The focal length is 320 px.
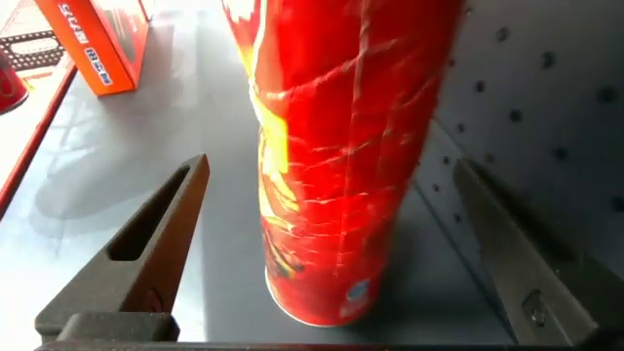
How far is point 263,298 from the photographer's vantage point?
0.19 meters

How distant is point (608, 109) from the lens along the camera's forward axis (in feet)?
0.32

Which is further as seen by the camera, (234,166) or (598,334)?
(234,166)

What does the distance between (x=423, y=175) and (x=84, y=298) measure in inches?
7.48

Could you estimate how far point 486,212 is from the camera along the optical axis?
9.9 centimetres

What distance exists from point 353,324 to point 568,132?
0.14 meters

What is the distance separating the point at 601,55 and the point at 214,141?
25.1 centimetres

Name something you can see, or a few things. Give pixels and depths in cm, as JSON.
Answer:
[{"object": "box", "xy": [97, 44], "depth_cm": 28.7}]

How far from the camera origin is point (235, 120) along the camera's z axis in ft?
0.98

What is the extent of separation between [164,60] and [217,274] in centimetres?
28.5

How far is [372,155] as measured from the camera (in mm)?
85

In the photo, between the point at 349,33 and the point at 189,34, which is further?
the point at 189,34

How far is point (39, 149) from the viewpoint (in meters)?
0.27

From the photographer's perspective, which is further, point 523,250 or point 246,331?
point 246,331

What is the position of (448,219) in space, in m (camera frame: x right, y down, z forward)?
(0.084, 0.028, 0.194)

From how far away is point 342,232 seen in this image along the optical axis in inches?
4.17

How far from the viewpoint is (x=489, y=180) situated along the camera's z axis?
10.3 cm

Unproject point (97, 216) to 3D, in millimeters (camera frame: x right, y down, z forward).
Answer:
(-151, 30, 224)
